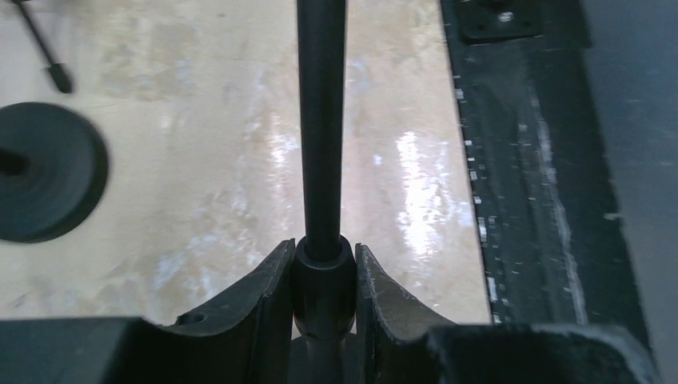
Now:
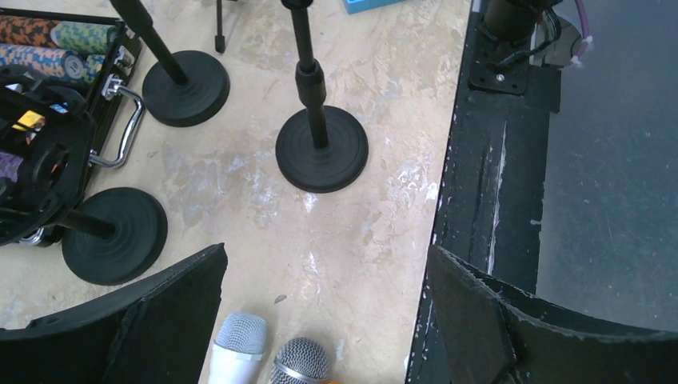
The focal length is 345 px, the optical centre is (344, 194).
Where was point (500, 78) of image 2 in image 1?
[506, 17]
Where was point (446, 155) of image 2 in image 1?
[467, 155]
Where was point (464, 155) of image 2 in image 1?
[490, 148]
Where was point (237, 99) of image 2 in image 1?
[126, 164]
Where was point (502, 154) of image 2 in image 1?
[541, 131]
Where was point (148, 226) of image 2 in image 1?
out of view
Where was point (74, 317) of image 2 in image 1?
on the gripper
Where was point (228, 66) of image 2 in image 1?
[91, 113]
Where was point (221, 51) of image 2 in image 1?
[67, 90]
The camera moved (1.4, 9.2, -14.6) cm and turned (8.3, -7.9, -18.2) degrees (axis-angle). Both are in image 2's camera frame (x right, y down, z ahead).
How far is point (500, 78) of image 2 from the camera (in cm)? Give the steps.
Match in image 1: (506, 17)
Lens distortion: small
With the camera's turn undone = (506, 17) rotated by (-8.3, 7.9, 18.2) degrees = (600, 131)
Disparity in x = 600 − 500 = 100 px
Pixels from centre = 600 − 344 = 256 px
Depth = (focal length × move right − pixels from centre × move ahead) / disparity = (345 × 1.4 − 256 × (-14.6)) / 100 = (483 − (-3737.6)) / 100 = 4220.6 / 100 = 42.2 cm
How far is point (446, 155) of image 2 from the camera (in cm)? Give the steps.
Match in image 1: (467, 155)
Lens distortion: small
With the camera's turn undone = (467, 155) rotated by (-8.3, 7.9, 18.2) degrees = (522, 254)
Disparity in y = 254 − 155 = 99 px
Pixels from centre = 254 − 194 = 60 px
Depth = (focal length × move down − pixels from centre × move ahead) / disparity = (345 × 9.2 − 60 × (-14.6)) / 99 = (3174 − (-876)) / 99 = 4050 / 99 = 40.9 cm
